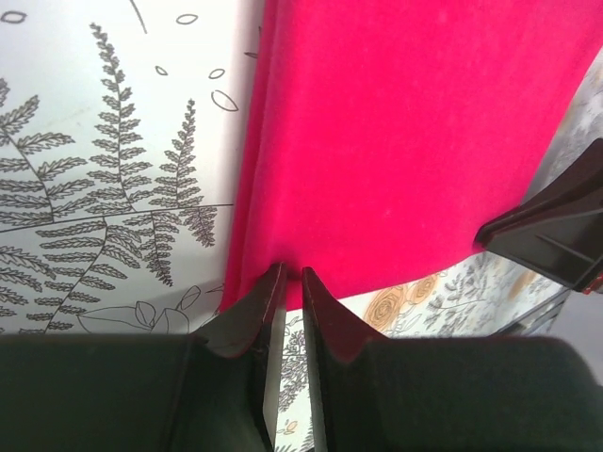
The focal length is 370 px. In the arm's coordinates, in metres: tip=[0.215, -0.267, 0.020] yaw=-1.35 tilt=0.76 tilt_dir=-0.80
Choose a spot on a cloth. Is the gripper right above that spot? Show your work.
Cloth: at (405, 120)
Where the gripper would land: (285, 270)
Error right in the image ≈ 0.060 m
Error up in the image ≈ 0.053 m
Image right, in the arm's axes = (cos(yaw), sin(yaw)) = (cos(-1.35), sin(-1.35)) = (0.219, -0.976)
Image up, in the arm's axes = (-sin(yaw), cos(yaw)) = (0.976, 0.219)
Move = error right × image right + error up × image up = 0.060 × (0.219, -0.976) + 0.053 × (0.976, 0.219) = (0.065, -0.047) m
New position = tip + move = (0.215, -0.267) + (0.065, -0.047) = (0.280, -0.314) m
Distance to move = √(0.065² + (-0.047)²) = 0.080 m
Lined up (within 0.02 m)? 0.080 ≥ 0.02, so no
